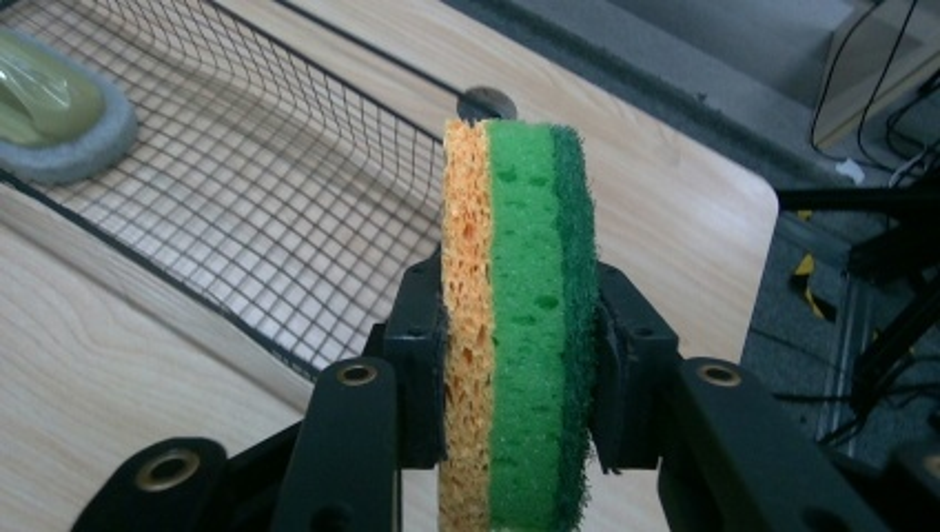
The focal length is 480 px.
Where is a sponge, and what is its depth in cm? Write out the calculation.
Location: (517, 244)
Endpoints: (450, 324), (590, 325)
Size in the image = √((590 − 450)² + (325 − 324)²) = 140 px
True size ≈ 2.4 cm
Distance from the camera = focal length × true size / size in the image = 480 × 2.4 / 140 = 8.2 cm
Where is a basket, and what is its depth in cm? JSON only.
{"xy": [264, 200], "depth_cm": 31.8}
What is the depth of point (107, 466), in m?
0.243
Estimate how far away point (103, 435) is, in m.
0.248
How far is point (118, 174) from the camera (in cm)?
30.7
